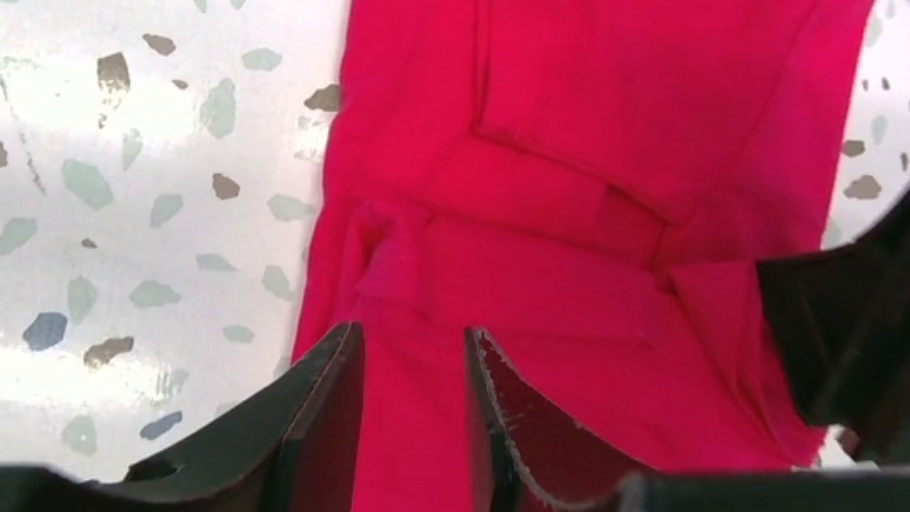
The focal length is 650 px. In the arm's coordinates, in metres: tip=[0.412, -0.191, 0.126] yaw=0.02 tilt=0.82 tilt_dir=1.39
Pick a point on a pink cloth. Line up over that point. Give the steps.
Pink cloth: at (605, 34)
Where the gripper would land: (368, 288)
Error right in the picture ≈ 0.096 m
Error up in the picture ≈ 0.100 m
Picture right, in the arm's axes = (cos(yaw), sin(yaw)) = (cos(0.02), sin(0.02)) = (1.000, 0.020)
Picture up, in the arm's axes = (-sin(yaw), cos(yaw)) = (-0.020, 1.000)
Move = error right · picture right + error up · picture up = 0.096 · (1.000, 0.020) + 0.100 · (-0.020, 1.000) = (0.094, 0.102) m
New position = tip + move = (0.412, -0.191) + (0.094, 0.102) = (0.506, -0.089) m
Distance to move = √(0.094² + 0.102²) = 0.139 m
Lined up to begin with (within 0.02 m)? 0.139 ≥ 0.02, so no
